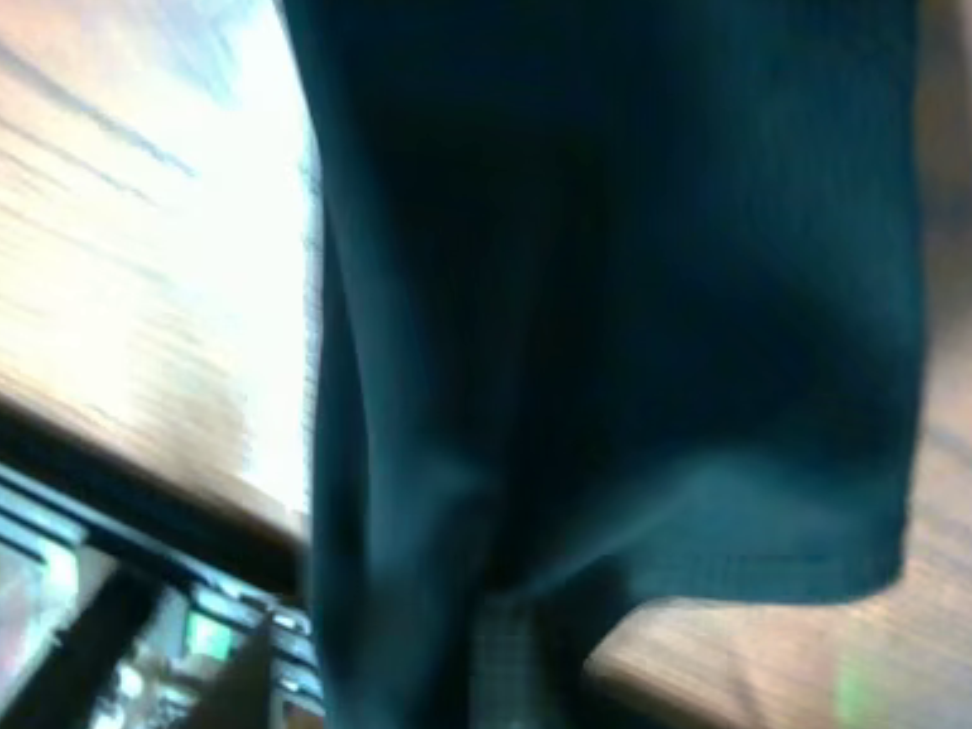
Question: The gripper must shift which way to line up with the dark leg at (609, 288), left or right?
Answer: right

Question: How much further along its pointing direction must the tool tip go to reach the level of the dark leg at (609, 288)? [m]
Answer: 0.087

